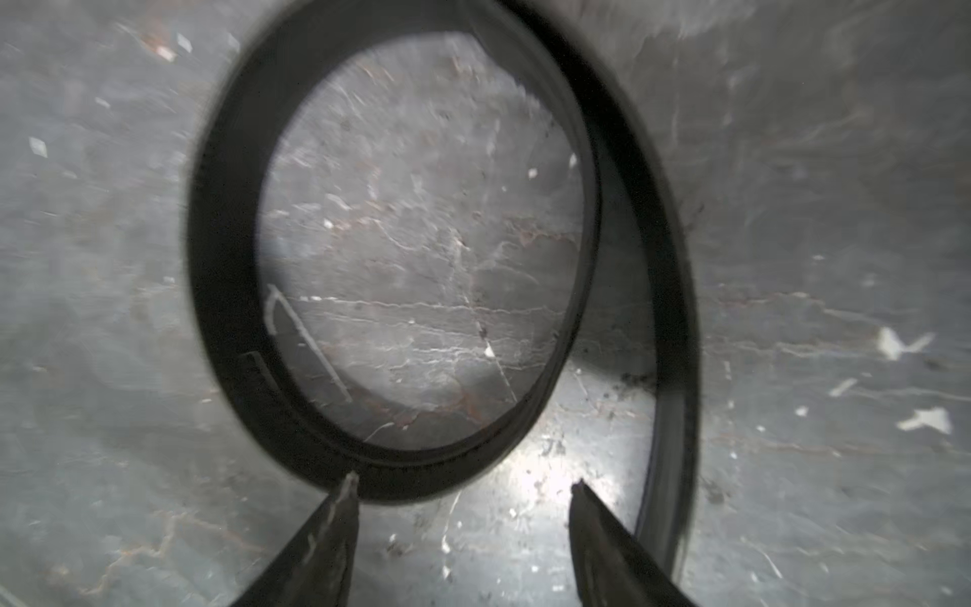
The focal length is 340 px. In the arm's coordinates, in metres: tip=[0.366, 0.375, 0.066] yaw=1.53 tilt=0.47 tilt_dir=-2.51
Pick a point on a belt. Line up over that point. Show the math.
Belt: at (226, 262)
Spot straight below the gripper: (507, 425)
Offset right in the picture ≈ -0.141 m
Offset up in the picture ≈ 0.062 m
Picture right, in the arm's axes = (cos(yaw), sin(yaw)) = (cos(1.53), sin(1.53)) = (0.041, 0.999)
Picture up, in the arm's axes = (-sin(yaw), cos(yaw)) = (-0.999, 0.041)
Move = offset right * picture right + offset up * picture up = -0.141 * (0.041, 0.999) + 0.062 * (-0.999, 0.041) = (-0.068, -0.138) m
New position = tip + move = (0.366, 0.375) + (-0.068, -0.138) = (0.298, 0.237) m
Distance to move = sqrt((-0.068)^2 + (-0.138)^2) = 0.154 m
Lined up already (within 0.02 m)? 0.154 >= 0.02, so no
